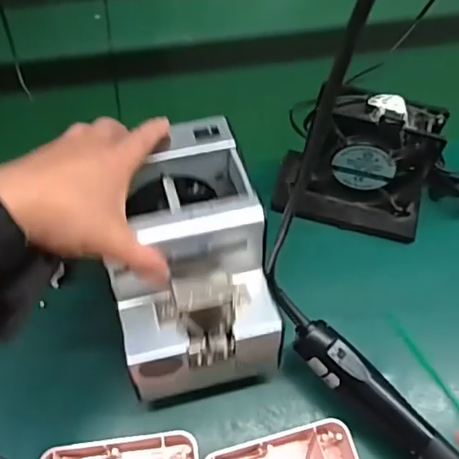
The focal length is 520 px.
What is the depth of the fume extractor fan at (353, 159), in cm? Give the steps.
Edge pixels: (282, 162), (421, 199)
Physical size ≈ 14.3 cm
Size in the image = √((421 - 282)² + (199 - 162)²) = 144 px
Distance from the camera = focal length · physical size / size in the image = 520 · 14.3 / 144 = 51.6 cm
